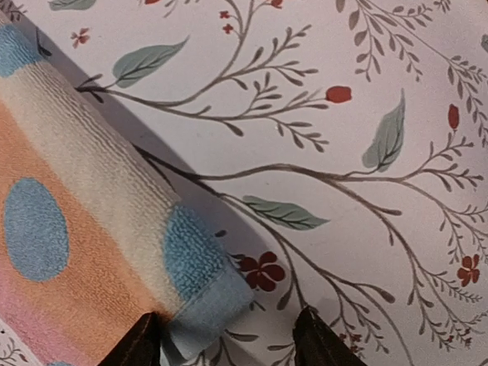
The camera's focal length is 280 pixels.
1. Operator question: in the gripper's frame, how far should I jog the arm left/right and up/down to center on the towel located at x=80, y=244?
The sideways and vertical offset from the gripper's axis to the towel located at x=80, y=244 is 5.7 centimeters to the left and 2.3 centimeters up.
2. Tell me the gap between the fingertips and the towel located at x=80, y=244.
The fingertips are 6.4 centimeters from the towel located at x=80, y=244.
